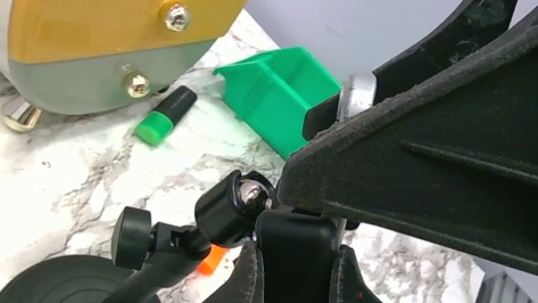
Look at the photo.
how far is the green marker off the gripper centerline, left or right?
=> 15.8 cm left
